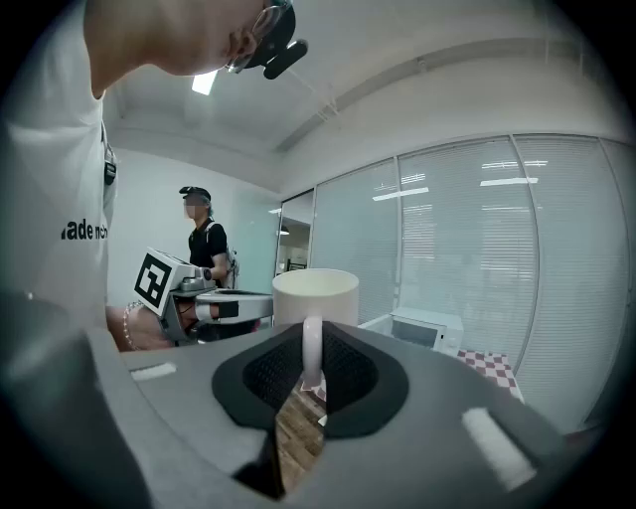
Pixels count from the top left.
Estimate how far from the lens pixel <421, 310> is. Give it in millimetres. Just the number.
1149
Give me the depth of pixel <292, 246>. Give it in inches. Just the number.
114.0
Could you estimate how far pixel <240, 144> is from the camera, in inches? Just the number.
98.0
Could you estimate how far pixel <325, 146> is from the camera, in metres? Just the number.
2.306
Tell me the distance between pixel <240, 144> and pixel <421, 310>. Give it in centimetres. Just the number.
393.7
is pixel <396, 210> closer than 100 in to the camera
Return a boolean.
True
